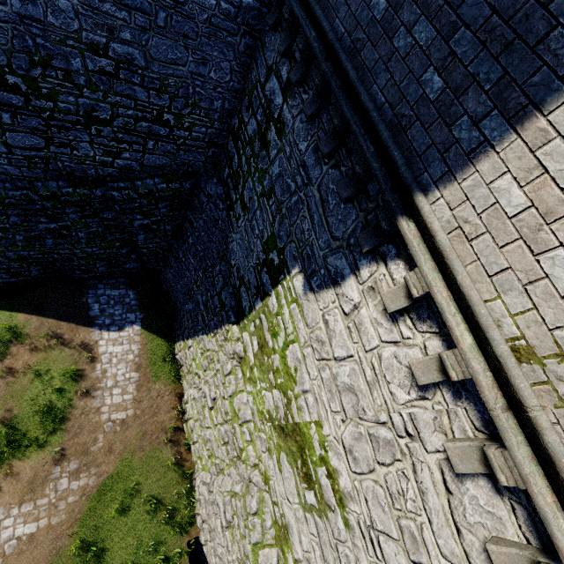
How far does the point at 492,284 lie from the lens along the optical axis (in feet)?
8.62

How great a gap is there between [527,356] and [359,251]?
106 inches

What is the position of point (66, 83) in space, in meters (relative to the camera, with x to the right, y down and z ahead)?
(-5.49, -5.06, 7.18)

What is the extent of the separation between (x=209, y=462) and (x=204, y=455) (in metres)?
0.44

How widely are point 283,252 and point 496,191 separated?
471 cm

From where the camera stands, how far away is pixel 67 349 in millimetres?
11828

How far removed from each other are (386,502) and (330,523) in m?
2.07

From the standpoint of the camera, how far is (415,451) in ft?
13.1

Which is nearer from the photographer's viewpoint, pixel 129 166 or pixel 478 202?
pixel 478 202

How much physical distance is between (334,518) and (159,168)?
11420mm

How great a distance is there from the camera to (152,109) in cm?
832

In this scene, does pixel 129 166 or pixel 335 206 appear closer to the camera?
pixel 335 206

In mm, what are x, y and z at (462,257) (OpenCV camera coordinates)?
(1817, -244, 2844)

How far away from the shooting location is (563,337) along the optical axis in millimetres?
2221

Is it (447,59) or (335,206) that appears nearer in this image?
(447,59)

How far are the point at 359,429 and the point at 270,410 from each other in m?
3.61

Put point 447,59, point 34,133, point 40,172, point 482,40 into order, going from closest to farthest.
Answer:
point 482,40, point 447,59, point 34,133, point 40,172

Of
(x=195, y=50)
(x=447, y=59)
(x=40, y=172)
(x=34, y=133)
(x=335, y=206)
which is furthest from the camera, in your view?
(x=40, y=172)

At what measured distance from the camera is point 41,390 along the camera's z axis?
11078 mm

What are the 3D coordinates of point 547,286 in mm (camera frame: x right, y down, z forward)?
(2155, 39, 2287)

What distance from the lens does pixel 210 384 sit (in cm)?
1091

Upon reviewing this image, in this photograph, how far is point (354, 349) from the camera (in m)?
4.93

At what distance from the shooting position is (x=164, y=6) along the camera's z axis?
250 inches
